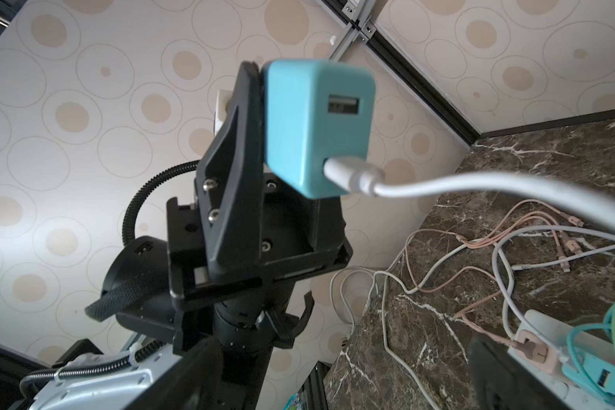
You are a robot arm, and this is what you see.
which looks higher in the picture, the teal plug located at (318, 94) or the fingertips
The teal plug located at (318, 94).

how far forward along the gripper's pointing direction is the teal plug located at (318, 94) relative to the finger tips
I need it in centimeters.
1.9 centimeters.

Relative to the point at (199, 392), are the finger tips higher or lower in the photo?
Higher.

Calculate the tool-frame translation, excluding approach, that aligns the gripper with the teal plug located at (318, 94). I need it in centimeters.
Left by 0.7 centimeters and up by 7.8 centimeters.

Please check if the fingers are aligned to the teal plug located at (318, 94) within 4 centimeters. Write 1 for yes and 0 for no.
0

